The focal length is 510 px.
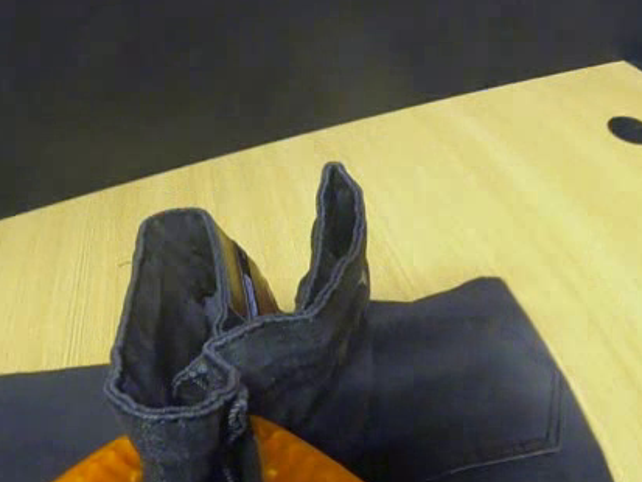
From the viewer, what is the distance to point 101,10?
0.36 metres

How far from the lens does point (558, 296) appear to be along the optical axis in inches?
12.86

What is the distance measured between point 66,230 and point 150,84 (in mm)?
191

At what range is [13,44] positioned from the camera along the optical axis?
362mm

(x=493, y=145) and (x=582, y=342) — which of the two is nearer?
(x=582, y=342)

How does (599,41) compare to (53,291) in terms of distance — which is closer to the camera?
(53,291)

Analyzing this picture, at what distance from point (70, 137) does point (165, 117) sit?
104 mm

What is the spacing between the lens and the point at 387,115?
53.2 centimetres

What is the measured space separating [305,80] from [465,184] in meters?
0.19

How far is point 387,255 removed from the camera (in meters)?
0.38

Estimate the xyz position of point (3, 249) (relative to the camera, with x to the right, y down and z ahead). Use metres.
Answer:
(-0.332, 0.014, 0.451)

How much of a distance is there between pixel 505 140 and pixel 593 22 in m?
0.24

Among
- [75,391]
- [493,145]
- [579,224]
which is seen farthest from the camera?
[493,145]

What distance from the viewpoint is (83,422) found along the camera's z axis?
0.869ft

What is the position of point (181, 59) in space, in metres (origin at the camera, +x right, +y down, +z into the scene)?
(-0.124, -0.193, 0.425)

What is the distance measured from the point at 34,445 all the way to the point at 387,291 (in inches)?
10.38

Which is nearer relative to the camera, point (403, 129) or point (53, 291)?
point (53, 291)

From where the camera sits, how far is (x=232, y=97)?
471 mm

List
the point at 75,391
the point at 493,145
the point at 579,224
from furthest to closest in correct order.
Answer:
the point at 493,145
the point at 579,224
the point at 75,391

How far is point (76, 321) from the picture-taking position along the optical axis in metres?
0.36

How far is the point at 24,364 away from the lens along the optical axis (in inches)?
13.02

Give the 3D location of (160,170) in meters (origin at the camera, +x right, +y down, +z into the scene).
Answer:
(-0.173, -0.088, 0.518)

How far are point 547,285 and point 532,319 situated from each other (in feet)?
0.12
